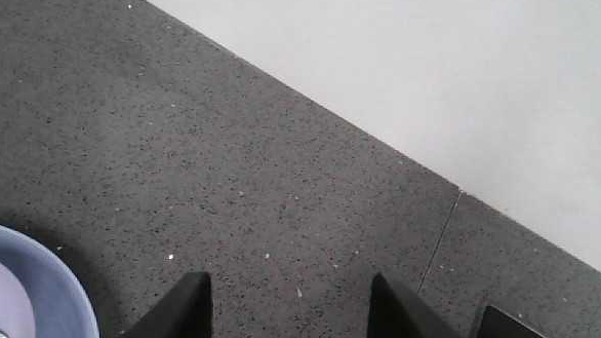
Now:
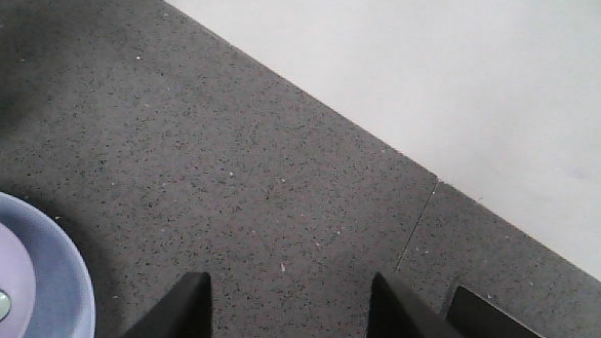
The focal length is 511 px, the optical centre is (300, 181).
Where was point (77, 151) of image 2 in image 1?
[79, 176]
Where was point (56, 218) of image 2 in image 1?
[58, 248]
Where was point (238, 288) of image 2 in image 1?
[252, 317]
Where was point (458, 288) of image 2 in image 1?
[487, 308]
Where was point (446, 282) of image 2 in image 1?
[474, 301]
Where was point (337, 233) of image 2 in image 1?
[356, 253]
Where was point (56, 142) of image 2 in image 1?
[57, 167]
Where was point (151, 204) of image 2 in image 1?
[158, 230]
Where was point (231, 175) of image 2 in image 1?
[241, 194]
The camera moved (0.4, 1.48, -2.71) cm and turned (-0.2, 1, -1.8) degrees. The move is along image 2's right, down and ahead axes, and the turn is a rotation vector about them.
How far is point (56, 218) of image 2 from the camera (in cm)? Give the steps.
Same point in image 1: (58, 248)
Lens distortion: small
Corrected for the turn = (58, 248) rotated by (0.2, -1, 1.8) degrees = (45, 239)
Disparity in y = 239 - 218 = 21 px
Pixels from centre = 239 - 181 = 58 px
Depth = (focal length * move down - pixels from centre * move ahead) / disparity = (511 * 1.48 - 58 * (-2.71)) / 21 = (756.28 - (-157.18)) / 21 = 913.46 / 21 = 43.5 cm
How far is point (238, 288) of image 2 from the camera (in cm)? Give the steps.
Same point in image 1: (252, 317)
Lens distortion: small
Corrected for the turn = (252, 317) rotated by (0.2, -1, 1.8) degrees = (239, 314)
Disparity in y = 314 - 288 = 26 px
Pixels from centre = 314 - 181 = 133 px
Depth = (focal length * move down - pixels from centre * move ahead) / disparity = (511 * 1.48 - 133 * (-2.71)) / 26 = (756.28 - (-360.43)) / 26 = 1116.71 / 26 = 43.0 cm
